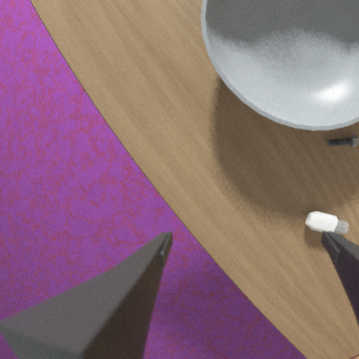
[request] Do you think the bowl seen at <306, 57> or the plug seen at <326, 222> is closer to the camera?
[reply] The bowl.
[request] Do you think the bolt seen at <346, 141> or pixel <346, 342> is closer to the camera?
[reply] The bolt seen at <346, 141>.
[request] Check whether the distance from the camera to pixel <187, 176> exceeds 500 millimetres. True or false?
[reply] False.
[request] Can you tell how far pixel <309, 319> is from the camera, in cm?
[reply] ~25.4 centimetres.
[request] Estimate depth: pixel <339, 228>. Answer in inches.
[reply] ~7.9 inches.
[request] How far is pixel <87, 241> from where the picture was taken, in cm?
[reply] ~121.6 centimetres.
